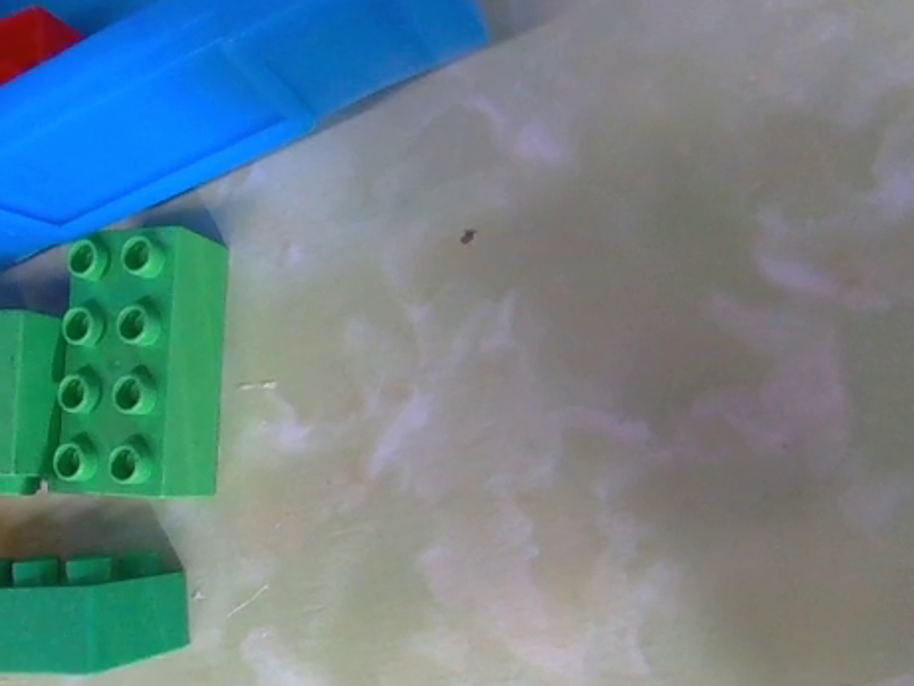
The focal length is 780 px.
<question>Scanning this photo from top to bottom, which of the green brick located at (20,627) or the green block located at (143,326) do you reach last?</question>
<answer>the green brick</answer>
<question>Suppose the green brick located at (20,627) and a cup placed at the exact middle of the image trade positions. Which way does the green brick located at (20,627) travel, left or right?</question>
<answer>right</answer>
